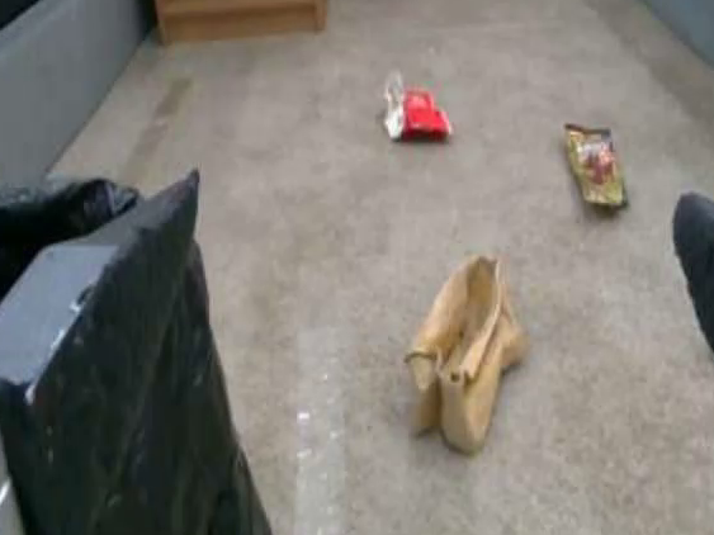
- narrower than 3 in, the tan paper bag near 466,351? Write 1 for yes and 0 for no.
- 0
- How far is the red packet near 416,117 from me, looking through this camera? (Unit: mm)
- roughly 1064 mm
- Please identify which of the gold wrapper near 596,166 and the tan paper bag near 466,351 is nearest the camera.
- the tan paper bag
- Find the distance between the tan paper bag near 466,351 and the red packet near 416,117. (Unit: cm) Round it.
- roughly 49 cm
